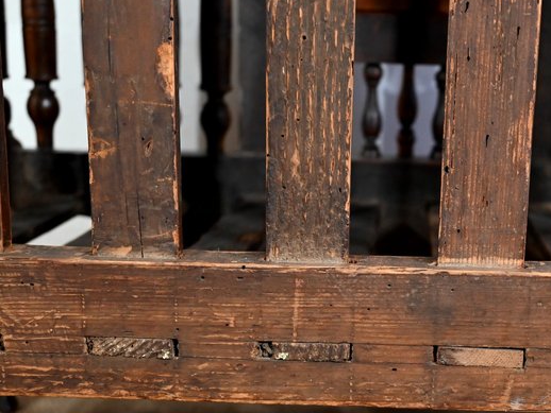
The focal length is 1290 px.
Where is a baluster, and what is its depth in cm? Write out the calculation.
Position in the image: (371, 112)
Edge pixels: (370, 157), (372, 63)
Span in the image = √((372 - 370)² + (157 - 63)²) = 94 px
Real span ≈ 9.6 cm
Depth = focal length · real span / span in the image = 1290 · 9.6 / 94 = 131.7 cm
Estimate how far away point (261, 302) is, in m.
0.804
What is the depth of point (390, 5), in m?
1.218
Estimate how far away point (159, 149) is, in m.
0.786
